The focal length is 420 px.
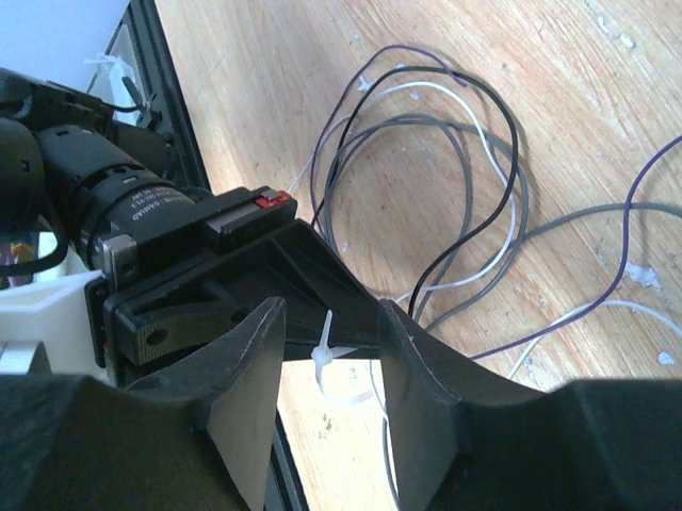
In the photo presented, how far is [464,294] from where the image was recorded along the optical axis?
0.228 metres

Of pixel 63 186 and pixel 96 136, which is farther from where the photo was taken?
pixel 96 136

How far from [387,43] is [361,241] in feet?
0.439

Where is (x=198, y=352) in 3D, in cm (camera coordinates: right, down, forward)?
(-3.3, 2.1, 9.4)

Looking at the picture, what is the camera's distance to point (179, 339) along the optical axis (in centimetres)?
15.7

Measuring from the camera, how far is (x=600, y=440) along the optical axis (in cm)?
3.2

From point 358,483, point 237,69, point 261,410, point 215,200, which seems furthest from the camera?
point 237,69

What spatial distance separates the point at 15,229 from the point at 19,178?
25 mm

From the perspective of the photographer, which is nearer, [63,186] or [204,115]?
[63,186]

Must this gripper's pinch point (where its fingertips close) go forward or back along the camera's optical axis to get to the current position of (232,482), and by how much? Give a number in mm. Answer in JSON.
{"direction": "back", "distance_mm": 73}

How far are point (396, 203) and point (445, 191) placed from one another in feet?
0.111

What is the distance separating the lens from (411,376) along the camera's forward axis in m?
0.089

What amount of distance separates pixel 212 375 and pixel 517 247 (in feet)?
0.577

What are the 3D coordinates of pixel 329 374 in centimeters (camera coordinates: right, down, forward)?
(-0.9, 7.9, 28.6)

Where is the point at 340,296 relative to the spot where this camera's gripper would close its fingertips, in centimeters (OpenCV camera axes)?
(0.4, 0.0, 5.0)

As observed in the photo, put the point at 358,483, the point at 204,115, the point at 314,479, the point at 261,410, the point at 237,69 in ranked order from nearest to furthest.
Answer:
the point at 261,410 < the point at 358,483 < the point at 314,479 < the point at 237,69 < the point at 204,115

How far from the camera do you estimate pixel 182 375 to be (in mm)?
79

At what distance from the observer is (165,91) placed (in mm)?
471

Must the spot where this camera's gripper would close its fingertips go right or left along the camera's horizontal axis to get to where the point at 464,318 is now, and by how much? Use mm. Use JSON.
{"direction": "right", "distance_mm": 71}

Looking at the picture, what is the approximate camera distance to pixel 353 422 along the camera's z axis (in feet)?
0.884

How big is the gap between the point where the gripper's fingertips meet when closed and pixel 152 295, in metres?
0.063

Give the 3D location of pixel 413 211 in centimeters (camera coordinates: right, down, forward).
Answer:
(4.2, -2.8, 25.4)

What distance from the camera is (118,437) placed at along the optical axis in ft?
0.140

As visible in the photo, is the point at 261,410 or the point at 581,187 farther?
the point at 581,187

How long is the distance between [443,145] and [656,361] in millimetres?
149

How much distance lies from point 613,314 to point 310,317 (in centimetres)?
13.3

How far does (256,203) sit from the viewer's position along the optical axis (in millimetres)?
195
